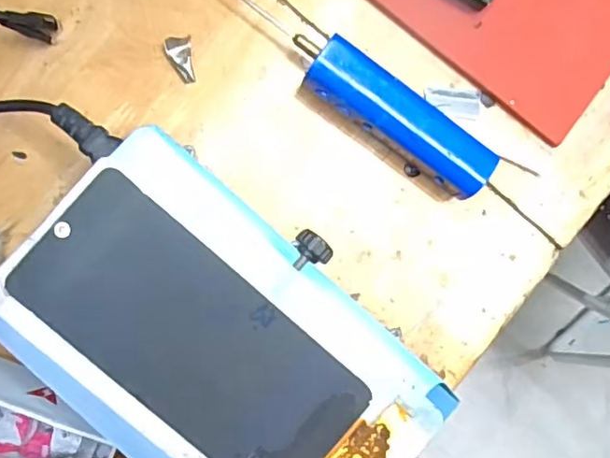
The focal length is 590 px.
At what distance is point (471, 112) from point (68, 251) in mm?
278

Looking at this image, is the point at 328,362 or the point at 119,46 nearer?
the point at 328,362

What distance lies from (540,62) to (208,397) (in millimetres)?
310

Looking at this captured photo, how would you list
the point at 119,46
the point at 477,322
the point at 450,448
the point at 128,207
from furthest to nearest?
the point at 450,448 → the point at 477,322 → the point at 119,46 → the point at 128,207

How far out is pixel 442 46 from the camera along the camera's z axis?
1.280 ft

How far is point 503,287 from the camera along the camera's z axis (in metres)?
0.405

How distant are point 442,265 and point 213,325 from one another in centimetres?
20.3

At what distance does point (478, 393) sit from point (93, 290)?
1.054 metres

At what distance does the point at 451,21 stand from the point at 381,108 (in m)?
0.082

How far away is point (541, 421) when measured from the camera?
3.788 feet

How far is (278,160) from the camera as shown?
0.388 meters

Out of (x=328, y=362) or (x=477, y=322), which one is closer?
(x=328, y=362)

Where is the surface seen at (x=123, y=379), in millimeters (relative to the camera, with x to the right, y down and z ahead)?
(-76, 62, 238)

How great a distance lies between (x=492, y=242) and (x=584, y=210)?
2.62 inches

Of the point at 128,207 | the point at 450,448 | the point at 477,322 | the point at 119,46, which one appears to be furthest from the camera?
the point at 450,448

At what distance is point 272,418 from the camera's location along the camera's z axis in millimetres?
249

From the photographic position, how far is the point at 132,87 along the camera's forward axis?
368mm

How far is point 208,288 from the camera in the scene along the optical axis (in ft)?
0.801

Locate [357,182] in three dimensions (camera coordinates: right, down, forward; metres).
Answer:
(0.035, -0.030, 0.393)

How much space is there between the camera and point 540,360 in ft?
3.774

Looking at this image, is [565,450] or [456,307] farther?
[565,450]

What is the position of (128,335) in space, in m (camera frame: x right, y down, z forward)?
(-0.073, 0.044, 0.239)

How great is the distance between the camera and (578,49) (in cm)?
40.8
